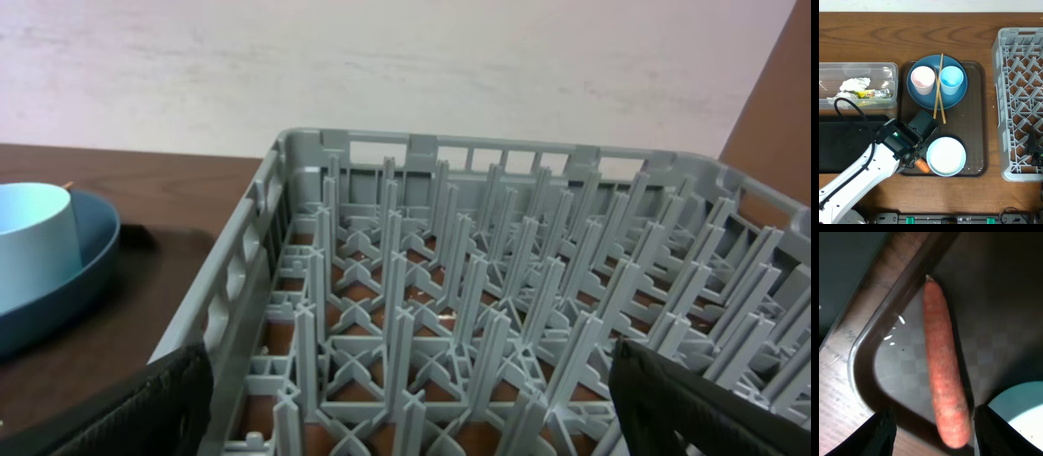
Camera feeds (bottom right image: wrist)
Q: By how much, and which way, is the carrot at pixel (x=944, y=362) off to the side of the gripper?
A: Right 9 millimetres.
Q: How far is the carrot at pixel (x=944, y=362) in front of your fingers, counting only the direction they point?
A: 50 millimetres.
